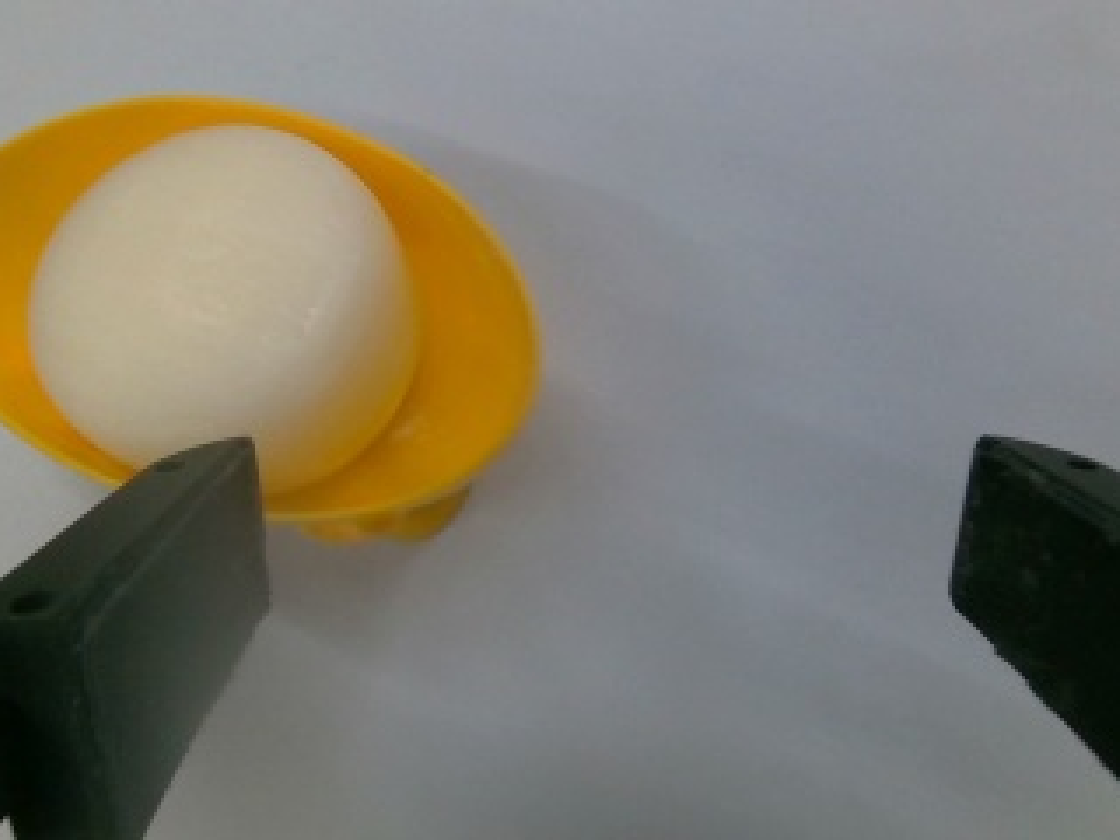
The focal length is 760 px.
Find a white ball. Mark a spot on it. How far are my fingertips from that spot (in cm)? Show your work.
Where the fingertips would meet: pixel (597, 463), depth ≈ 11.2 cm
White ball: pixel (222, 306), depth ≈ 12.3 cm
Forward = object depth - fingertip depth = 12.3 - 11.2 = 1.1 cm
Right of the fingertips ≈ -6.0 cm
Down from the fingertips ≈ -2.5 cm
Total distance = sqrt(forward^2 + right^2 + down^2) = sqrt(1.1^2 + (-6.0)^2 + (-2.5)^2) = 6.6 cm
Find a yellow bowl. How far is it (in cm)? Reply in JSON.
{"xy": [393, 498], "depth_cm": 13.2}
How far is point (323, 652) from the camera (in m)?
0.169
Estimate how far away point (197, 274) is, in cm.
12.4
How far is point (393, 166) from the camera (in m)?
0.147
